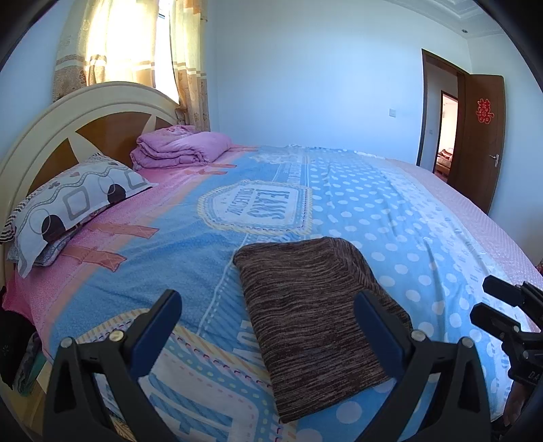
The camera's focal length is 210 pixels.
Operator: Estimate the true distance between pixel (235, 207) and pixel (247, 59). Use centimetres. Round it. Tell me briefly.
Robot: Around 223 centimeters, point to point.
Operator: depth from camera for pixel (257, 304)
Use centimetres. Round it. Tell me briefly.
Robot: Somewhere near 24 centimeters.
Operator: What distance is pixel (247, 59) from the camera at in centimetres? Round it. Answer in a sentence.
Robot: It's roughly 173 centimeters from the lens.
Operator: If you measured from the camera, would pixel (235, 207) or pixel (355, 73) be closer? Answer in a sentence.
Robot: Pixel (235, 207) is closest.
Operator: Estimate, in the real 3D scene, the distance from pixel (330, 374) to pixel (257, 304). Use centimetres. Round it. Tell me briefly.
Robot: Best guess: 12 centimeters.
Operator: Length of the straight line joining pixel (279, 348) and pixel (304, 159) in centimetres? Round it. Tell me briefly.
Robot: Straight line: 97 centimeters.
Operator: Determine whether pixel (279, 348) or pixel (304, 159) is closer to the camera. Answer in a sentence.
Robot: The closer one is pixel (279, 348).
